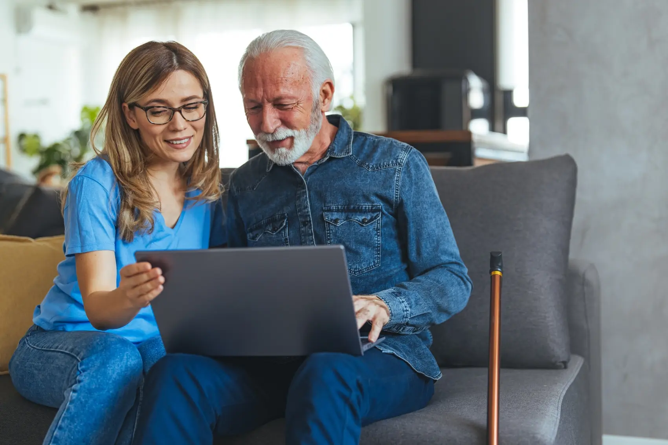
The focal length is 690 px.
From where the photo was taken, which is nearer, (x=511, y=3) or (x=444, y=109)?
(x=444, y=109)

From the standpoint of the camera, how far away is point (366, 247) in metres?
1.46

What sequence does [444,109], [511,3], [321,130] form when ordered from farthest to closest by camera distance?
[511,3] → [444,109] → [321,130]

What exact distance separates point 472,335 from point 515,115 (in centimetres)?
459

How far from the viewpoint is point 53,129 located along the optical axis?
774 cm

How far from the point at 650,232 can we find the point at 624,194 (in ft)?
0.40

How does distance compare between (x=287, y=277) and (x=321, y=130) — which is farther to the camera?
(x=321, y=130)

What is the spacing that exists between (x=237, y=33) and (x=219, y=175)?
615 cm

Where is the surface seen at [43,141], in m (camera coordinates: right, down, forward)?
(-3.20, -0.89, 7.57)

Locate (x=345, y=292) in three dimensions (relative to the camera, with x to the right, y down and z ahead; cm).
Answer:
(2, 11, 104)

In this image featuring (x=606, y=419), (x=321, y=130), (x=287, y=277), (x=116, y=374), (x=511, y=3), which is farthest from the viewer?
(x=511, y=3)

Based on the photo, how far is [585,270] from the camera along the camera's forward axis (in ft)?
5.53

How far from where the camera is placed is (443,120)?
5.07 metres

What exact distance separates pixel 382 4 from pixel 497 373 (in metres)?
4.97

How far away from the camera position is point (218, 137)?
1.62 m

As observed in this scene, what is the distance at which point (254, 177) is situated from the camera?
1.62 m

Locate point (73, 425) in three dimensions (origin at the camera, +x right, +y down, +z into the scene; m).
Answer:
(-0.47, 0.36, 1.23)

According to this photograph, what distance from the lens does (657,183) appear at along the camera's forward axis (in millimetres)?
1841

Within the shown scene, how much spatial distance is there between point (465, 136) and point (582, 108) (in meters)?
0.59

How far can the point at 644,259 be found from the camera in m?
1.88

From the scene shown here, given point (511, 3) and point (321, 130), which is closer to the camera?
point (321, 130)

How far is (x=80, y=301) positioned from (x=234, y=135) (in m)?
6.05

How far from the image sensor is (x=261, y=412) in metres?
1.30
